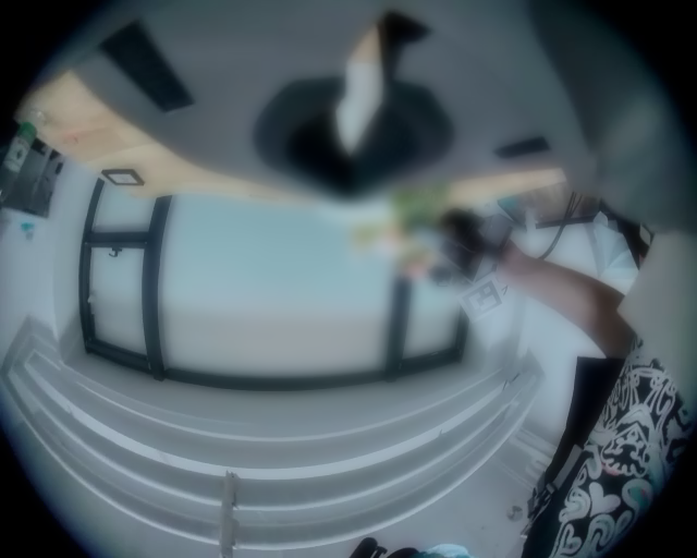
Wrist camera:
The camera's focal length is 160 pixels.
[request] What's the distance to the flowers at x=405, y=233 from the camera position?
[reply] The distance from the camera to the flowers at x=405, y=233 is 9.3 in.
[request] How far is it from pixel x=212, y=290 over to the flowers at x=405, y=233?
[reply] Measured point to point, pixel x=212, y=290 and the flowers at x=405, y=233 are 43.6 in apart.
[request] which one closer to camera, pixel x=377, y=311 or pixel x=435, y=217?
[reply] Of pixel x=377, y=311 and pixel x=435, y=217, the lower depth value goes to pixel x=435, y=217.
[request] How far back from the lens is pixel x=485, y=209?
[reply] Looking through the camera, pixel x=485, y=209 is about 58.8 in away.
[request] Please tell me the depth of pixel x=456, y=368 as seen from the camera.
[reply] The distance between the camera and pixel x=456, y=368 comes out to 53.6 in.
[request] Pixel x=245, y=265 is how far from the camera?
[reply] The camera is separated from pixel x=245, y=265 by 35.8 in.
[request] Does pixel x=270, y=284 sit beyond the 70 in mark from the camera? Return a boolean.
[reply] False
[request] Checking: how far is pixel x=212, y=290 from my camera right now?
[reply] The distance between the lens and pixel x=212, y=290 is 33.1 in.
